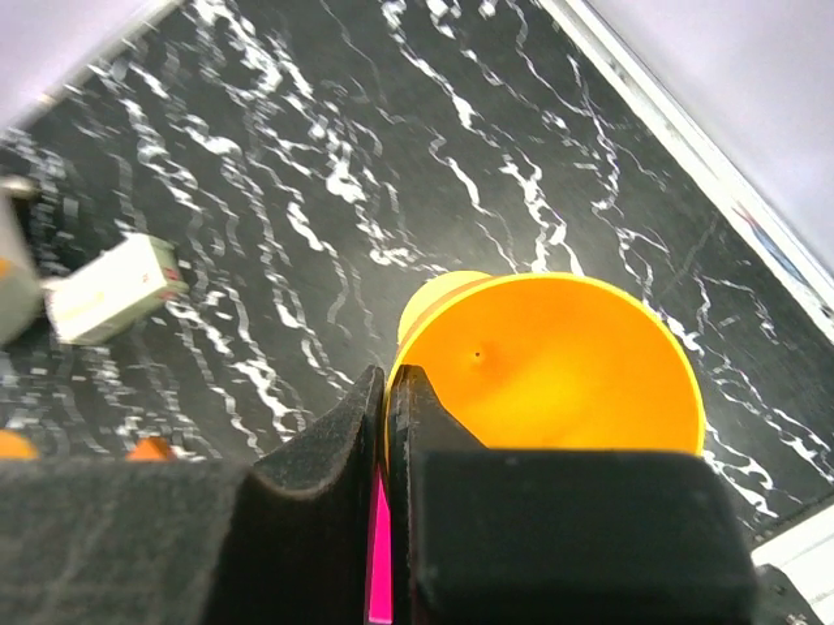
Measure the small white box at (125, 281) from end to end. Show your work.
Actual size: about 12.2 cm
Edges: (54, 325), (172, 254)
Apparent size = sqrt((172 - 54)^2 + (325 - 254)^2) = 138 px
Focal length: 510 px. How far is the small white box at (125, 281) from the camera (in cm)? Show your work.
Depth = focal length * actual size / apparent size = 510 * 12.2 / 138 = 45.1 cm
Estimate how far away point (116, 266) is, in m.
0.462
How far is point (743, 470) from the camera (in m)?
0.372
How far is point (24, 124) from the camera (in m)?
0.553
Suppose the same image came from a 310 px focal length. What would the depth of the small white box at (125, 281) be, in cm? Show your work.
Depth = focal length * actual size / apparent size = 310 * 12.2 / 138 = 27.4 cm
